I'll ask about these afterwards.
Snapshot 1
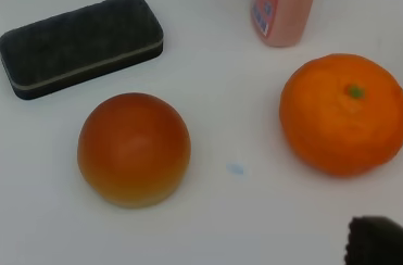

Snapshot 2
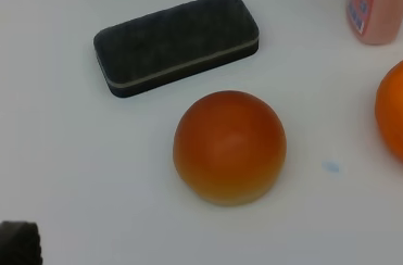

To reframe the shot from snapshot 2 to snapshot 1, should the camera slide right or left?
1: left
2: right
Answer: 2
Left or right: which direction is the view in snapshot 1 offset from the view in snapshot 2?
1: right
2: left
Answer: 1
